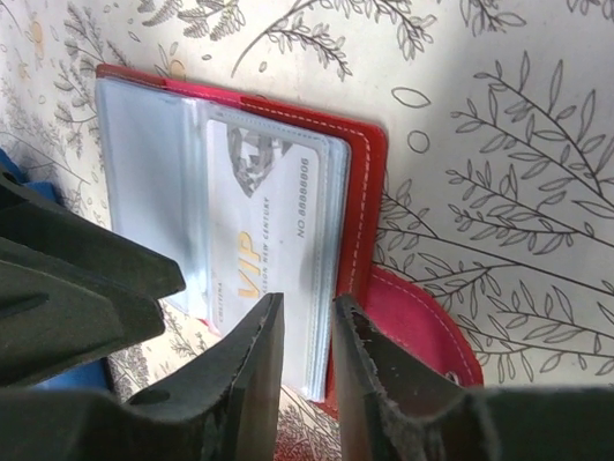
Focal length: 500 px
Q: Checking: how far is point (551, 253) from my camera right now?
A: 11.2 centimeters
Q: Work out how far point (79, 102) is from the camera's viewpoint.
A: 26.4 centimeters
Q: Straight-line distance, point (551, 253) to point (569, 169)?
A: 1.9 centimeters
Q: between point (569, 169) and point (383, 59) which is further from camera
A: Point (383, 59)
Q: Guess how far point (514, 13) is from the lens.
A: 10.5 centimeters
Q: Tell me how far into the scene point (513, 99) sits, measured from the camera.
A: 11.0 centimeters
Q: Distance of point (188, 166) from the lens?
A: 19.2 centimeters
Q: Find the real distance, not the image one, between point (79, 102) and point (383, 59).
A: 19.5 centimeters
